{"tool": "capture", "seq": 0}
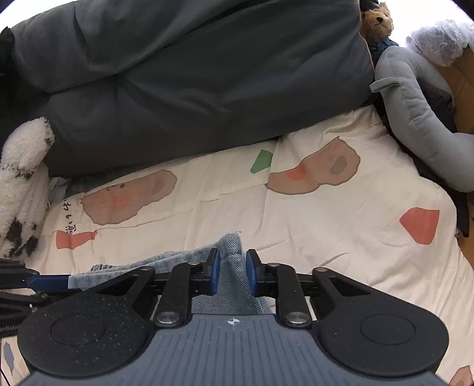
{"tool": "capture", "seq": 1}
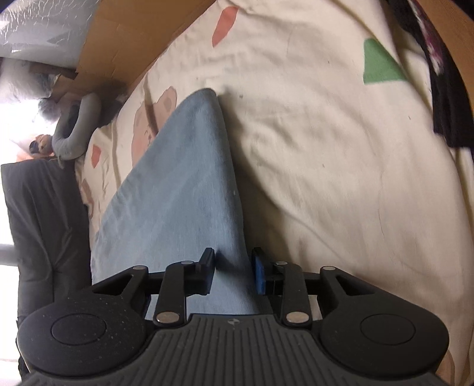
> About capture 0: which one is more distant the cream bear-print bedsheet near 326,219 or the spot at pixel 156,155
the spot at pixel 156,155
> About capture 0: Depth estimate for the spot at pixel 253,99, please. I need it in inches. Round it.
Close to 12 inches.
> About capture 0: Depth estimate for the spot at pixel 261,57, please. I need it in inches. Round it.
11 inches.
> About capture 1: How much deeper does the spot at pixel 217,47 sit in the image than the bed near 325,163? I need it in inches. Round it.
Something like 5 inches.
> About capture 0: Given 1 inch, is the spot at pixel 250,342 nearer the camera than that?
No.
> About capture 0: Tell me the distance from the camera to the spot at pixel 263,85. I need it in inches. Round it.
Its depth is about 11 inches.
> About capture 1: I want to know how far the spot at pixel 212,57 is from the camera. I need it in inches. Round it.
It's about 10 inches away.
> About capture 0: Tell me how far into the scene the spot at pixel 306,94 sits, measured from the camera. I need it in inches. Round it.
It's 11 inches away.
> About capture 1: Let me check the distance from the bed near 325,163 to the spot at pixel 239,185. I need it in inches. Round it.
Straight line: 3 inches.
